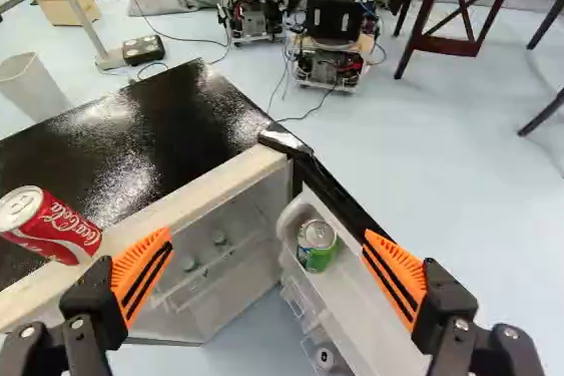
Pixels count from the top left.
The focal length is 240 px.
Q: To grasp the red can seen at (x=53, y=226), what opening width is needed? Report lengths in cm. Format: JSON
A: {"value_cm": 5.9}
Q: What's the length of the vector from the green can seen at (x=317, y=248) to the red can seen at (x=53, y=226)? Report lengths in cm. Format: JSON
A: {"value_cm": 32.4}
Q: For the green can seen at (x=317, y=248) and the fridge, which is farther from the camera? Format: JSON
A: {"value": "fridge"}
